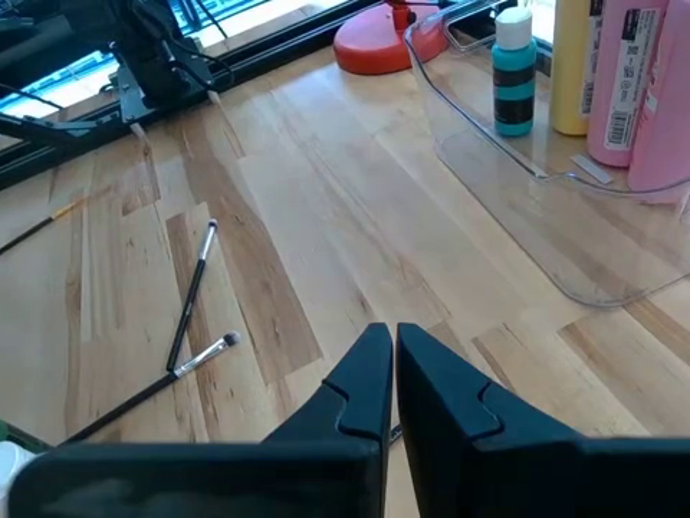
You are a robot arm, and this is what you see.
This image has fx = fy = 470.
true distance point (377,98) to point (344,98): 1.6 in
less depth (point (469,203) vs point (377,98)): Point (469,203)
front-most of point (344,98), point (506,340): Point (506,340)
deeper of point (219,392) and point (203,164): Point (203,164)
